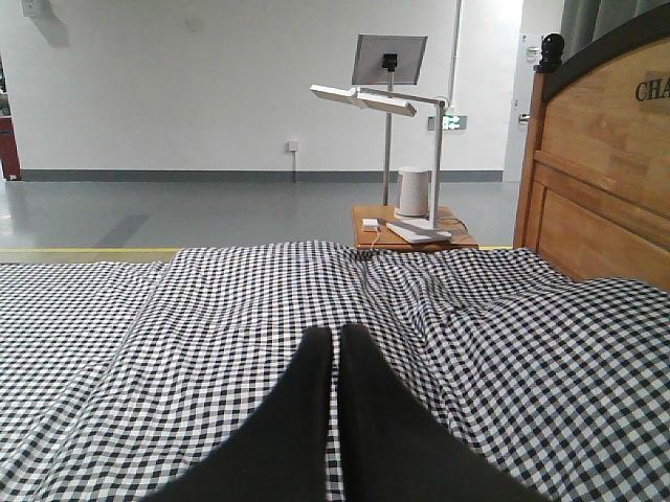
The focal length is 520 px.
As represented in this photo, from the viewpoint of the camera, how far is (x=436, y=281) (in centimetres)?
127.1

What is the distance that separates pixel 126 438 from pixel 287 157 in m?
4.335

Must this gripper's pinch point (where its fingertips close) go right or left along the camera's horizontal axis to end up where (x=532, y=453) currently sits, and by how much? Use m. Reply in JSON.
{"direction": "right", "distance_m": 0.254}

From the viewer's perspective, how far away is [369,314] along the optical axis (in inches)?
40.30

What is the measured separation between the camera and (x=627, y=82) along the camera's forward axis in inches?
43.10

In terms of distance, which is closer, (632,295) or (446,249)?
(632,295)

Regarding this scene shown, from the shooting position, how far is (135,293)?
1.304m

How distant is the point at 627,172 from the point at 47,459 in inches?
45.90

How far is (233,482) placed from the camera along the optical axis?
0.202ft

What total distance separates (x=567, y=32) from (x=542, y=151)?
61.7 centimetres

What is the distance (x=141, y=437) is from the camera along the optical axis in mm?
703

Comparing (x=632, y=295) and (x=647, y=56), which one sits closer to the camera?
(x=632, y=295)

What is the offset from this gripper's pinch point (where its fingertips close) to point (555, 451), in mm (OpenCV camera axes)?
(276, 245, 548)

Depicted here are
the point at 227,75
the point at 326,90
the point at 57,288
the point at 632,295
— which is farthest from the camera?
the point at 227,75

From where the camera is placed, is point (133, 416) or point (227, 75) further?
point (227, 75)

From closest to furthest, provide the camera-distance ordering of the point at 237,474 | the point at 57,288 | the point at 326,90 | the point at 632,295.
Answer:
the point at 237,474 < the point at 632,295 < the point at 57,288 < the point at 326,90

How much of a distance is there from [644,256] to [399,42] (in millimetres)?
1458

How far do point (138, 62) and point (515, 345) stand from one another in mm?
4566

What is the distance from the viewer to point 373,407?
0.082 metres

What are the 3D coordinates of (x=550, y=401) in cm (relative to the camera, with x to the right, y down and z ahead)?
(29.3, 22.9, 72.6)

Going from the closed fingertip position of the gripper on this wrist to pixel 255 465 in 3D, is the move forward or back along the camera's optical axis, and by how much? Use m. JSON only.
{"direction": "back", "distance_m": 0.054}

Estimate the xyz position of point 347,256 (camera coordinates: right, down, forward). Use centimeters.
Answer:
(2.4, 5.6, 136.1)

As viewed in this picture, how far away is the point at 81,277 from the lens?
4.575ft

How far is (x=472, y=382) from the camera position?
0.845 m

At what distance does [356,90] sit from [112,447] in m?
1.193

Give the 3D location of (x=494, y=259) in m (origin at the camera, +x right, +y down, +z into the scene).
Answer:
(0.433, 0.067, 1.440)

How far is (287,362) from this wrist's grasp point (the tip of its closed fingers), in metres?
0.758
